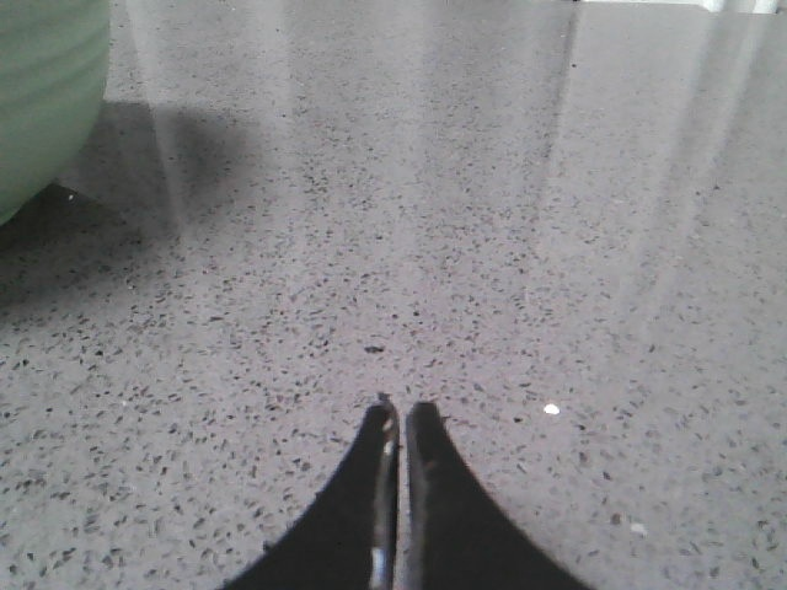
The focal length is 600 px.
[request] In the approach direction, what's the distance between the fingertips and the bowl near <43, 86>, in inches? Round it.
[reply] 4 in
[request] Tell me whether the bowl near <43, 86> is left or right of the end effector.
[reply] left
